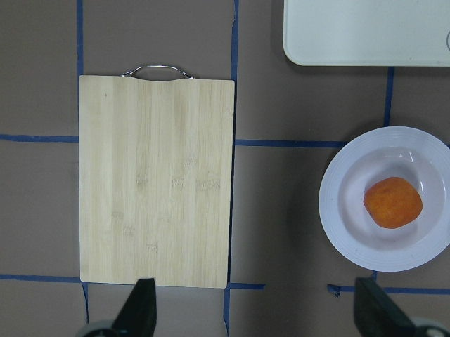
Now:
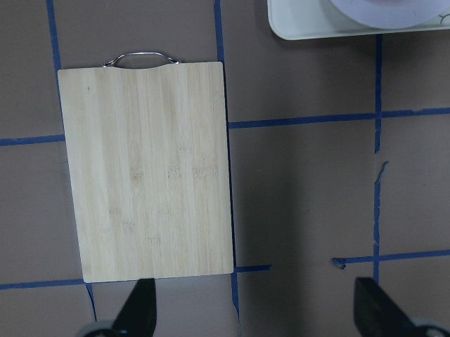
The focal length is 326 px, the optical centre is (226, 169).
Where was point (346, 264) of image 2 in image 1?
[341, 292]
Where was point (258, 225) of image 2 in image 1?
[255, 243]
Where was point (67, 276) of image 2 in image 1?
[65, 273]
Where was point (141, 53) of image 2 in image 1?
[158, 66]
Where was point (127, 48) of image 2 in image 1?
[146, 60]
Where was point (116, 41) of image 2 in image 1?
[136, 53]
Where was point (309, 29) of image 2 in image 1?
[321, 56]
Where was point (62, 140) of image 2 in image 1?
[76, 141]
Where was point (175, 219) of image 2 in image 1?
[174, 228]
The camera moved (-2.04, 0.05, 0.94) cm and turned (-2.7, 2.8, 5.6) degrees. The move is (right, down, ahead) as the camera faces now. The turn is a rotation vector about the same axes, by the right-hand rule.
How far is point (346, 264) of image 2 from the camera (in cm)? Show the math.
In image 1: (341, 292)
Lens distortion: small
Corrected for the turn = (341, 292) rotated by (2.7, -2.8, -5.6) degrees = (332, 262)
Parallax in x = 332 − 346 = -14 px
Pixels from centre = 332 − 226 = 106 px
Depth = (focal length × move right − pixels from centre × move ahead) / parallax = (326 × (-2.04) − 106 × 0.94) / (-14) = (-665.04 − 99.64) / (-14) = -764.68 / (-14) = 54.6 cm
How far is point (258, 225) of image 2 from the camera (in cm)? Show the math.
In image 1: (255, 243)
Lens distortion: small
Corrected for the turn = (255, 243) rotated by (2.7, -2.8, -5.6) degrees = (245, 224)
Parallax in x = 245 − 258 = -13 px
Pixels from centre = 245 − 226 = 19 px
Depth = (focal length × move right − pixels from centre × move ahead) / parallax = (326 × (-2.04) − 19 × 0.94) / (-13) = (-665.04 − 17.86) / (-13) = -682.9 / (-13) = 52.5 cm
